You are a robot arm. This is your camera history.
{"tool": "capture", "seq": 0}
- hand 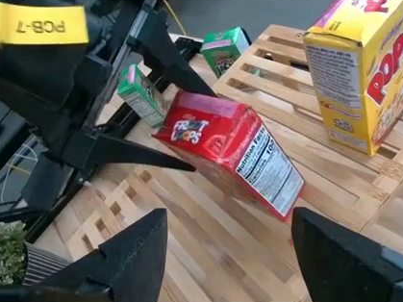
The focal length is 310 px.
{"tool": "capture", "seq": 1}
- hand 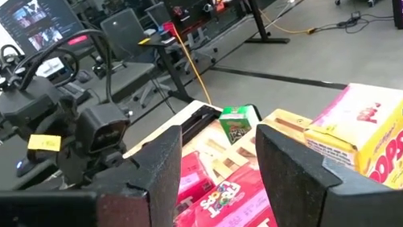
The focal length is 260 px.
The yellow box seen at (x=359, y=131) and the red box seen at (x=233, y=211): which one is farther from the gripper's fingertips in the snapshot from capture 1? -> the yellow box
